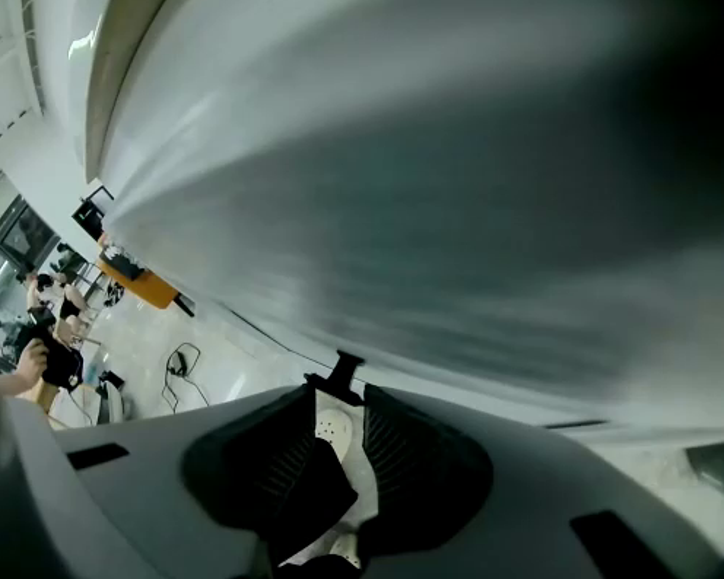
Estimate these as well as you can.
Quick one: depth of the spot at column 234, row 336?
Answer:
0.827 m
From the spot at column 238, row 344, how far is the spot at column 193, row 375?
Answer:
0.278 m
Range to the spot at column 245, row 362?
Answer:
0.747 m
